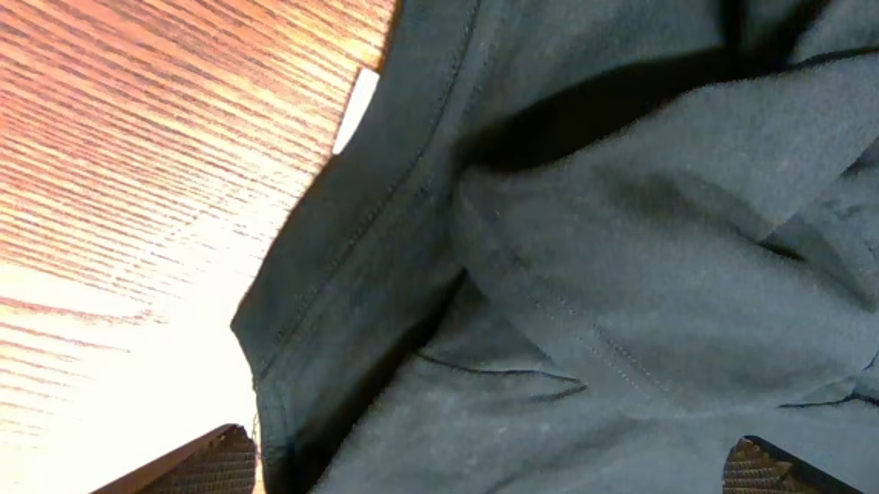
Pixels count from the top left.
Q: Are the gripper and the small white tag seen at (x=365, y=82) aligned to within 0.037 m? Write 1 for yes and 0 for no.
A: 0
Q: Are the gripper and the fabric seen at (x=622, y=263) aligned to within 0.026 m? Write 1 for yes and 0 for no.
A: 0
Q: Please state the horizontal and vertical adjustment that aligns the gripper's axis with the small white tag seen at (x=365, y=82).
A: left by 3 cm, up by 6 cm
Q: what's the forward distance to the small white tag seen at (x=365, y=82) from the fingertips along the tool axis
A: about 8 cm
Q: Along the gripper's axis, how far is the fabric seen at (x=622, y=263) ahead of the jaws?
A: about 7 cm
